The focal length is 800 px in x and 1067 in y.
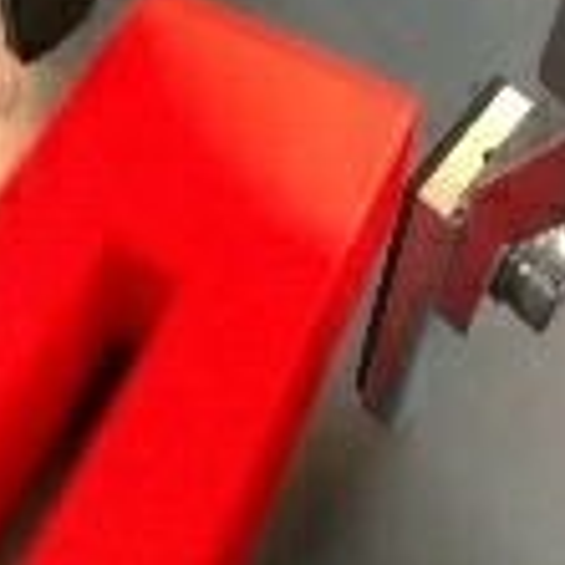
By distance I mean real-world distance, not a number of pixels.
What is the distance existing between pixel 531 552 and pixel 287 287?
5.5 cm

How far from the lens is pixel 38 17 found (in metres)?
0.15

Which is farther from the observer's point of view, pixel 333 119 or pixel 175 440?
pixel 333 119

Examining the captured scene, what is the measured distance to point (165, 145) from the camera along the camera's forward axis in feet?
0.49

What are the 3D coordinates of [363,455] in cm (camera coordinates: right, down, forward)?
(1.5, 2.4, 15.0)

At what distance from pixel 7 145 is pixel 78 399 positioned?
0.06m

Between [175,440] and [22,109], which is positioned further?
[22,109]

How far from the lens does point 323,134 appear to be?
15.5 cm

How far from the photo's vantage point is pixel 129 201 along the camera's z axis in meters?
0.14

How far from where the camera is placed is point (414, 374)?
0.457 feet

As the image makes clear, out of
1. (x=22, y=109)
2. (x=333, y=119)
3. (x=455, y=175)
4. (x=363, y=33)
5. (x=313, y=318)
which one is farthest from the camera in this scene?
(x=363, y=33)

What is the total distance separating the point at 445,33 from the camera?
8.35 inches

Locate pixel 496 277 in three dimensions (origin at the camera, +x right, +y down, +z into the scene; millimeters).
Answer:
(30, 0, 117)

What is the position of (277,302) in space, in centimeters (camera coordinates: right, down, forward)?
(-0.1, 0.3, 13.5)

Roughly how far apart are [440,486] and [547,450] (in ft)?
0.07

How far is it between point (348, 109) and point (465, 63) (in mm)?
59

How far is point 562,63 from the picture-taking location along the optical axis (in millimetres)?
100

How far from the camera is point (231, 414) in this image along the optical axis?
0.12m

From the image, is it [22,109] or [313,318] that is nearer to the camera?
[313,318]

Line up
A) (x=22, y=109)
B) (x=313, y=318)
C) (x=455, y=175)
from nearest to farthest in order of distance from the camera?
(x=455, y=175) → (x=313, y=318) → (x=22, y=109)

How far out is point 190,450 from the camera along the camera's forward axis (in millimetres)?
120

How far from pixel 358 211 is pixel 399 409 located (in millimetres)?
27
